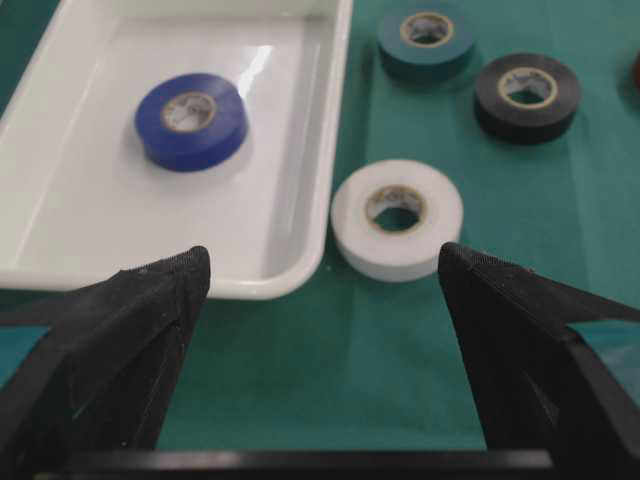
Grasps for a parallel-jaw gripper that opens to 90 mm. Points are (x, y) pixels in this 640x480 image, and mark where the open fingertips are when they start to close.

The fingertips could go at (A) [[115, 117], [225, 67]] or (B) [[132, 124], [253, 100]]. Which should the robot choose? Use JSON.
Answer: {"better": "B", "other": "slips"}

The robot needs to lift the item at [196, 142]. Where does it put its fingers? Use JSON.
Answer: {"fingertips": [[132, 150], [255, 107]]}

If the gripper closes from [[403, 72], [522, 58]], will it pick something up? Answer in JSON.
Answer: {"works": false, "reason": "slips"}

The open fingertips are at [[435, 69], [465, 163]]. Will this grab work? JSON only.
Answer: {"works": false, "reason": "misses"}

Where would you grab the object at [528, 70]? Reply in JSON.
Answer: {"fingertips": [[457, 92], [593, 115]]}

